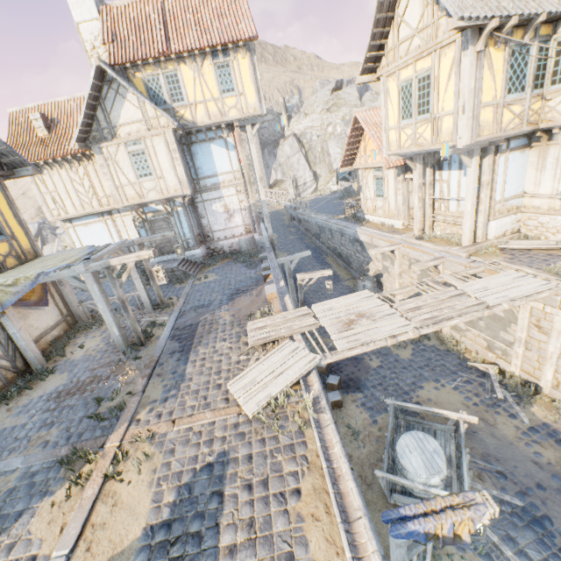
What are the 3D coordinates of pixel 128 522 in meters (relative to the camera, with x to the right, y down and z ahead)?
(-2.35, 3.75, 4.34)

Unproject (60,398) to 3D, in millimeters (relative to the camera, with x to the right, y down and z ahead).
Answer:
(-5876, 3142, 7477)

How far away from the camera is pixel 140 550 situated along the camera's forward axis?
3.97 m

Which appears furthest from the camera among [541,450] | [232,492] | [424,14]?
[424,14]

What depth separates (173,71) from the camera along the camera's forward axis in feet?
43.1

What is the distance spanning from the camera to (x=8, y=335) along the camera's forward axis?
8523mm

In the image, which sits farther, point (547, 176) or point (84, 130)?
point (84, 130)

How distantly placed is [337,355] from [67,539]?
5.65 metres

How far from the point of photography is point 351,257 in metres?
18.2

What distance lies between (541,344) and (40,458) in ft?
42.7

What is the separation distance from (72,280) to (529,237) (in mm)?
15737

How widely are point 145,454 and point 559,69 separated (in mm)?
15086

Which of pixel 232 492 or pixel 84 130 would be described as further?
pixel 84 130

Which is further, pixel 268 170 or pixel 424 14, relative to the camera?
pixel 268 170

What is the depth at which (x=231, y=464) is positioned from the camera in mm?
4891

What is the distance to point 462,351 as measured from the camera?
10.7m

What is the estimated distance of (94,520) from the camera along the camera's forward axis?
446 centimetres

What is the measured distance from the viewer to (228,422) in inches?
226

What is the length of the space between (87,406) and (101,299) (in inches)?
117

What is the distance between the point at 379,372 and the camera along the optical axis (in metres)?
10.6

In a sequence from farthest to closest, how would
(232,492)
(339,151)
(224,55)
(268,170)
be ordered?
(268,170), (339,151), (224,55), (232,492)

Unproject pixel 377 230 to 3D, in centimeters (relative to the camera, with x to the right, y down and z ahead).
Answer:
(545, -279, 1578)

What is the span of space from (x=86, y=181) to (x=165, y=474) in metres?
16.1
